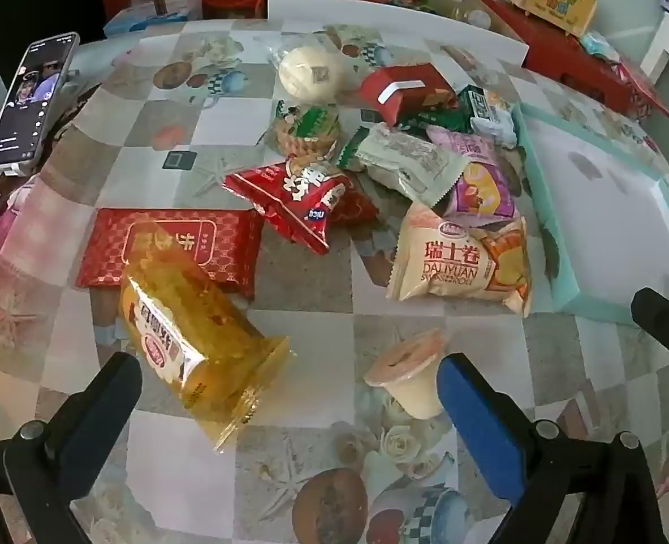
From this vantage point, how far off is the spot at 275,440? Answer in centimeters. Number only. 16.6
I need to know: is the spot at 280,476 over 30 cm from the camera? No.
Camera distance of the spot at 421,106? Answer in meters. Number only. 0.262
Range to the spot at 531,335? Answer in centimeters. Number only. 21.6
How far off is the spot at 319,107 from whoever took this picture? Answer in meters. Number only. 0.256
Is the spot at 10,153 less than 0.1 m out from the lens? No.
